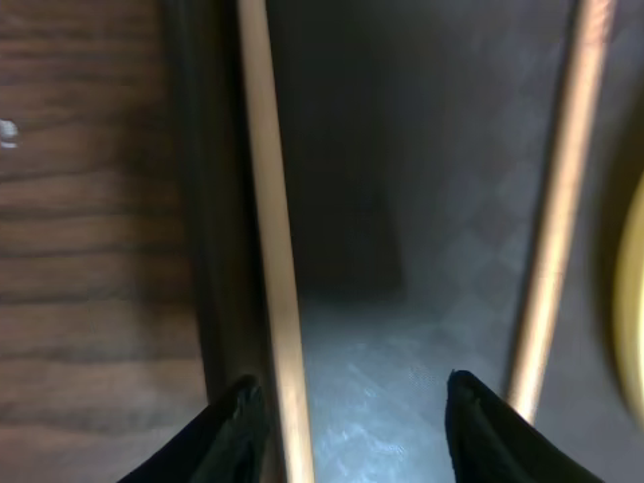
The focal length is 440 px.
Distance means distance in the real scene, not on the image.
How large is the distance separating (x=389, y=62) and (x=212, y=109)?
0.05 m

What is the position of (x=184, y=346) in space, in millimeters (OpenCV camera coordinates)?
(-36, 27, 116)

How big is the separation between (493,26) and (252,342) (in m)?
0.10

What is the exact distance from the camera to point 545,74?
0.376ft

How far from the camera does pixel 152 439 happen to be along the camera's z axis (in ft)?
0.39

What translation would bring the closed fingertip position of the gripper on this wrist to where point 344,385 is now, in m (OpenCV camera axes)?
(0.001, 0.006, 0.024)

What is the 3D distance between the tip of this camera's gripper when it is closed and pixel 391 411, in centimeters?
3.3

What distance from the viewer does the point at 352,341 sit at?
0.12 meters

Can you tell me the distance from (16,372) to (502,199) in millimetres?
134

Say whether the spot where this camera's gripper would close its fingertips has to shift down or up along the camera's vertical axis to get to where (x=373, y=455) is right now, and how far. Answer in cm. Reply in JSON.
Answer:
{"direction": "down", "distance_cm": 2.7}

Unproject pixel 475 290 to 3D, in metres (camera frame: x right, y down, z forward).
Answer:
(0.043, 0.014, 0.119)

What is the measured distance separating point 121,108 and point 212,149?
23mm

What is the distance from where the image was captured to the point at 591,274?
12.2cm

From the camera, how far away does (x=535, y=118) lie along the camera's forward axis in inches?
4.56

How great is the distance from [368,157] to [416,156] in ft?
0.04

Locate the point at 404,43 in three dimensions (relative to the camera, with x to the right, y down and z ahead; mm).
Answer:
(21, -51, 111)

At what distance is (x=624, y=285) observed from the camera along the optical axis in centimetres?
12.1

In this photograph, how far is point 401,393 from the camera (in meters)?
0.12

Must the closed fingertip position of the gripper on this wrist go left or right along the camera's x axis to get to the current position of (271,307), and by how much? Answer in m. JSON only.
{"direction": "left", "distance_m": 0.018}

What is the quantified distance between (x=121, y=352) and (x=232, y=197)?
0.161 ft

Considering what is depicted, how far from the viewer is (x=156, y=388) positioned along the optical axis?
0.12 metres

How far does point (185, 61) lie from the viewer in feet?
0.35
